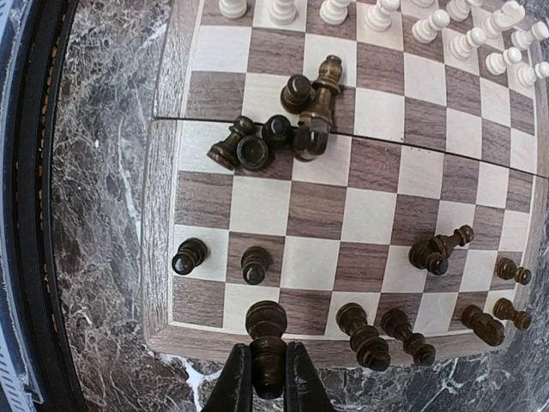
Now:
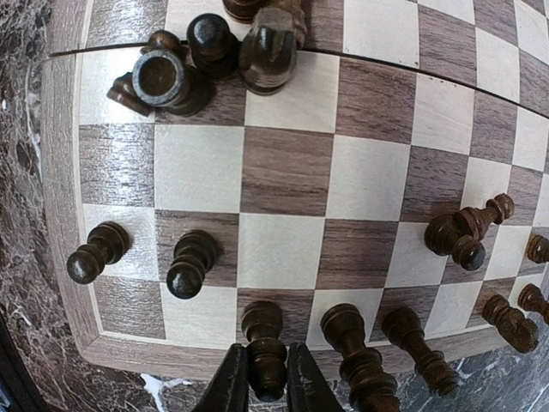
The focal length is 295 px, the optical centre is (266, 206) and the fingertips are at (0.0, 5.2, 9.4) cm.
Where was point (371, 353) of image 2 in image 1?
[369, 328]
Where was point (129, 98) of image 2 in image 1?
[225, 159]
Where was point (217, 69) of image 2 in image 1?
[277, 144]
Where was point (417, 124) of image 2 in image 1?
[401, 180]
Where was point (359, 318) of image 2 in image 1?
[363, 312]
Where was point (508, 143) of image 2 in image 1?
[471, 189]
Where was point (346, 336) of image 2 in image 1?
[353, 322]
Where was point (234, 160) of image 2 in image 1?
[284, 201]
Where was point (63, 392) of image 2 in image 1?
[106, 388]
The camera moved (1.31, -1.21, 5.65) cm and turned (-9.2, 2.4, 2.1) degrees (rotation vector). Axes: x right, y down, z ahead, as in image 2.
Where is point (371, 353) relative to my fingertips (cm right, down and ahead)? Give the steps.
In image 1: (369, 328)
Lens distortion: noticeable, but triangulation still works here
Without the rotation = (369, 328) rotated by (9.2, -2.4, -2.1) degrees = (354, 271)
Shift in y = 271 - 353 = -82 px
Pixels from centre = 271 - 206 = 65 px
Depth = (focal length * move down - pixels from centre * move ahead) / shift = (295 * (-1.21) - 65 * 5.65) / (-82) = (-356.95 - 367.25) / (-82) = -724.2 / (-82) = 8.8 cm
Right of the camera: about 3.6 cm
Down from the camera: about 5.0 cm
Offset = (right, down, depth) - fingertips = (3.6, 5.0, 8.8) - (0.0, 5.2, 9.4) = (3.6, -0.2, -0.6) cm
Between the fingers? maybe
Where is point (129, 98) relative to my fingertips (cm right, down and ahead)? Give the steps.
In image 1: (225, 159)
Lens distortion: too large to triangulate
Depth by eye: about 7.6 cm
Right of the camera: about -4.0 cm
Down from the camera: about -3.2 cm
Offset = (right, down, depth) - fingertips = (-4.0, -3.2, 7.6) - (0.0, 5.2, 9.4) = (-4.0, -8.4, -1.8) cm
Between the fingers? no
